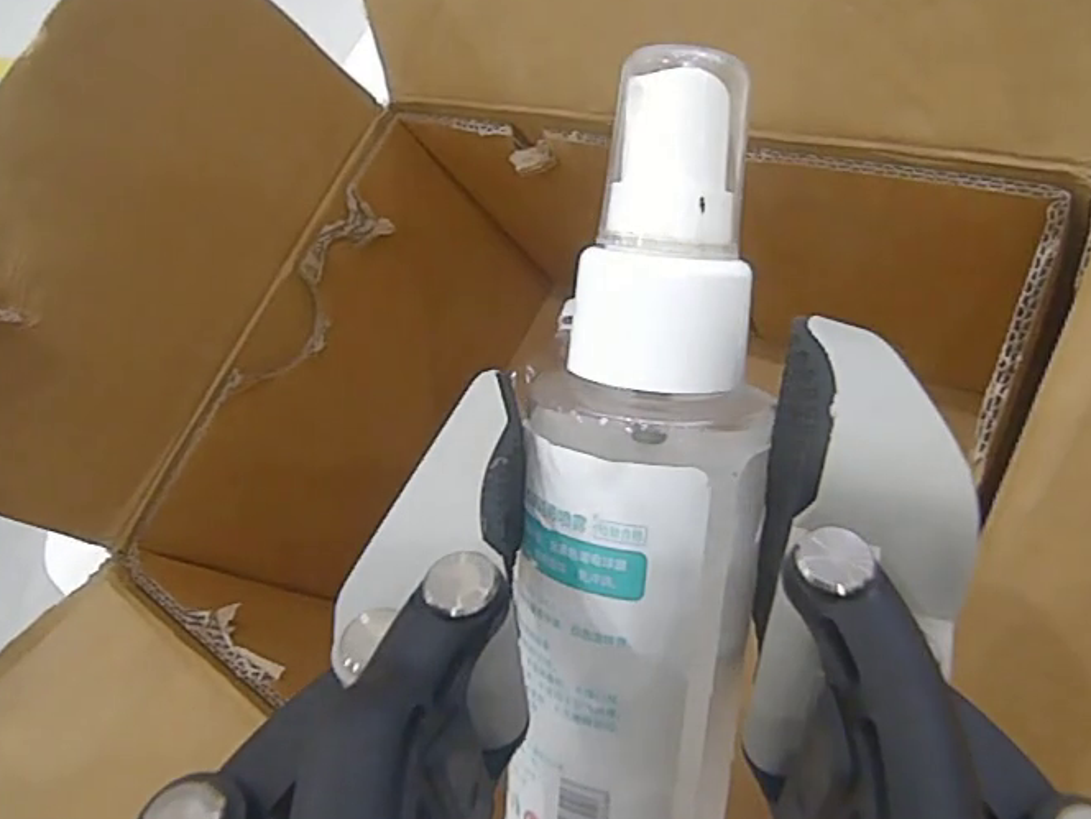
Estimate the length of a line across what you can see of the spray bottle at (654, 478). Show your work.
Physical size ≈ 3.3 cm
Edges: (526, 465), (763, 489)
Size in pixels = sqrt((763 - 526)^2 + (489 - 465)^2) = 238 px
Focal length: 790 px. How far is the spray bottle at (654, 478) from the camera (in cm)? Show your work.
Depth = focal length * physical size / size in pixels = 790 * 3.3 / 238 = 11.0 cm
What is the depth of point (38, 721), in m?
0.272
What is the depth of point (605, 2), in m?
0.270
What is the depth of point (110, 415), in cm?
30.9
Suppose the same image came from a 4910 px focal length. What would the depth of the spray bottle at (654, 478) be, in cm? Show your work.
Depth = focal length * physical size / size in pixels = 4910 * 3.3 / 238 = 68.1 cm
